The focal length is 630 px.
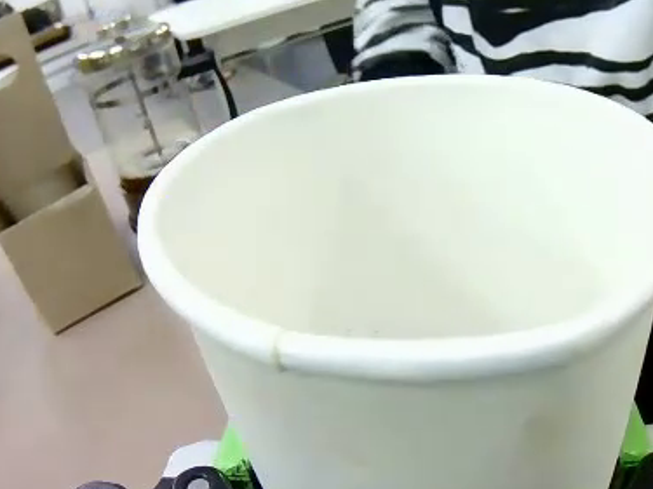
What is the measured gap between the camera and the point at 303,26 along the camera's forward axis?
4.958ft

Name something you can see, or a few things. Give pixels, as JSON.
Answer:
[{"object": "glass jug", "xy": [143, 112]}]

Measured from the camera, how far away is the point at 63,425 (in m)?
0.366

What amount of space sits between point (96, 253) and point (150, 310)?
59 mm

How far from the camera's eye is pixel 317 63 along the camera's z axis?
3.817 meters

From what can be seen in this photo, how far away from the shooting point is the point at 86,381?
1.308 feet

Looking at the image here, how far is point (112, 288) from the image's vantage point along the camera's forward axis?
1.542ft

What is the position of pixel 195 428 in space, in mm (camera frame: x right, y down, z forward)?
(-74, 102, 338)

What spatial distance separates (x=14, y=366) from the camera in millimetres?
433

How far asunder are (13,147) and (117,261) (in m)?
0.129

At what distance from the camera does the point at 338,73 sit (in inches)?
147.00

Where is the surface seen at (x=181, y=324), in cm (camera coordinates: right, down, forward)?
(-10.0, 5.5, 42.7)

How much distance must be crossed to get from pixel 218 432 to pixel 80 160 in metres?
0.278

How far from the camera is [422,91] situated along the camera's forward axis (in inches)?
5.14
